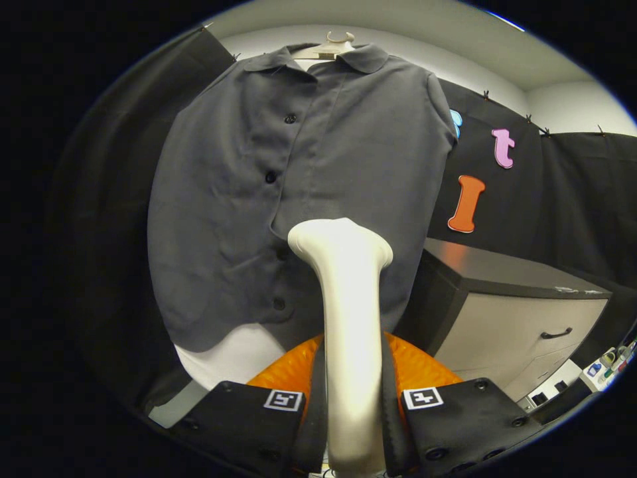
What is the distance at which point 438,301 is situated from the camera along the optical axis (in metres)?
0.213

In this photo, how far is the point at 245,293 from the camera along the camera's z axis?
0.281 meters

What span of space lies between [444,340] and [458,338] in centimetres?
1.9

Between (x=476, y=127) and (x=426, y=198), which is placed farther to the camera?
(x=476, y=127)

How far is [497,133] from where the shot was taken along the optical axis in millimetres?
791

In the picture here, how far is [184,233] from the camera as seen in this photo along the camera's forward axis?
0.273m

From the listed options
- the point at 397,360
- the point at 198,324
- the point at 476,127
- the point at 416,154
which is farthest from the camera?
the point at 476,127

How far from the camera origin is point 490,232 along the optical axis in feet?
2.937

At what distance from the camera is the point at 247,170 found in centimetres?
27.1

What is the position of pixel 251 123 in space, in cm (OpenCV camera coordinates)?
(-10.6, -19.3, 26.7)

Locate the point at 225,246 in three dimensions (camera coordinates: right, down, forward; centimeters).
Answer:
(-13.2, 1.1, 28.6)

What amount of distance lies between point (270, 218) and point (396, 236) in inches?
6.29

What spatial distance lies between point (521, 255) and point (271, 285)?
1.398 meters

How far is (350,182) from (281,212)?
0.313 ft

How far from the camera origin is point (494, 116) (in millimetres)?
779

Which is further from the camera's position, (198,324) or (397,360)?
(198,324)

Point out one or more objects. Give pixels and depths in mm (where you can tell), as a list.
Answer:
- pale hanger (332, 46)
- shirt (297, 199): 266 mm
- garment steamer (348, 318): 113 mm

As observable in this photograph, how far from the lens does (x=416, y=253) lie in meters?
0.253
